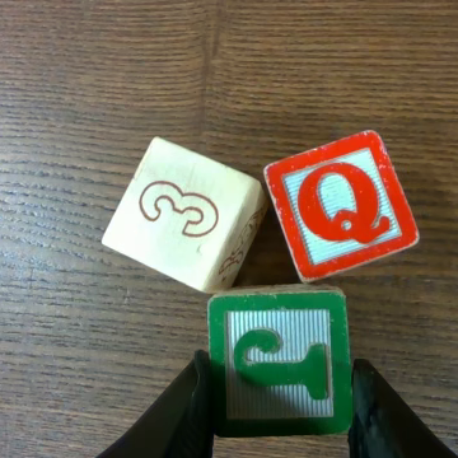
<question>Suppose the picture is mirrored top-to-bottom. Is the plain pale block at (192,208) then to the left or right of the green-marked block at (277,325)?</question>
<answer>left</answer>
<question>If the image's left-right axis were kept as is, which side of the green-marked block at (277,325) would the plain pale block at (192,208) be on: right or left?</question>
<answer>left</answer>
